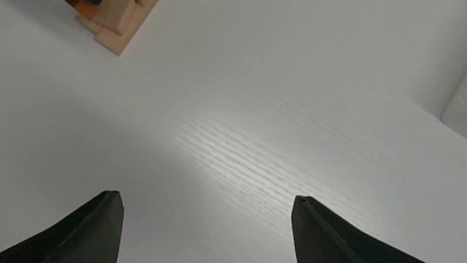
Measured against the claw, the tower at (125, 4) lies left.
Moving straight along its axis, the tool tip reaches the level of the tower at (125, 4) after twenty-five centimetres.
